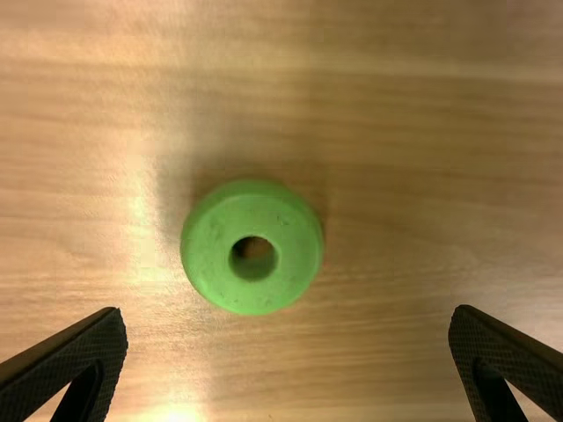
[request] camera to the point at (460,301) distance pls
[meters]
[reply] ~0.161 meters
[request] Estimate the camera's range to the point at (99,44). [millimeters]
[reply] ~118 millimeters
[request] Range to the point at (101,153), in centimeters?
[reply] ~12.9 centimeters
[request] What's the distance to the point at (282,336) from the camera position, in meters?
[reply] ~0.158 meters
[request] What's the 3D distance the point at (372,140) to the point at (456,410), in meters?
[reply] ~0.152 meters
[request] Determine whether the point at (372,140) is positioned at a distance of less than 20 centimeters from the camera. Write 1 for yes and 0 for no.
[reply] 1
